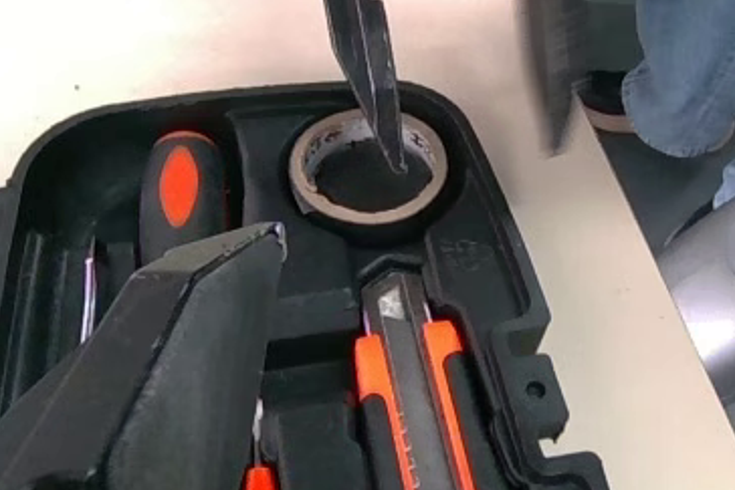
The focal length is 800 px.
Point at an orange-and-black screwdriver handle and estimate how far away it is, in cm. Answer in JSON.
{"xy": [180, 200], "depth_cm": 23.2}
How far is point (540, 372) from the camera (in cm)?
20.1
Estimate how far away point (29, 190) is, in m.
0.229
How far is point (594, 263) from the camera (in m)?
0.250
